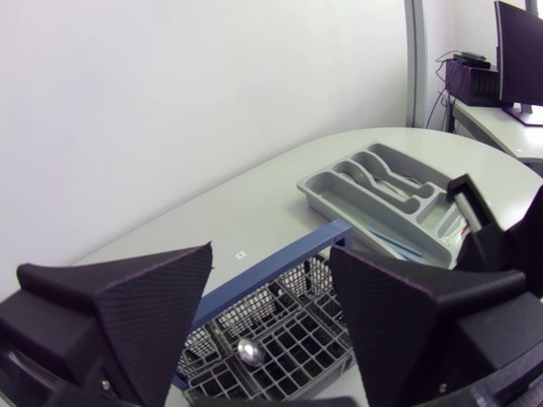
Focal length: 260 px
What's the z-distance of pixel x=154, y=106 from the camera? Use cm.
The camera is 52.4 centimeters from pixel x=154, y=106.
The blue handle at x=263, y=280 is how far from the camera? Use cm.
Roughly 18.2 centimeters from the viewpoint.
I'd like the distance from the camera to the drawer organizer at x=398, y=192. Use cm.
The camera is 54.0 centimeters from the drawer organizer at x=398, y=192.
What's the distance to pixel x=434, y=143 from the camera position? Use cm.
About 69.6 centimeters from the camera.
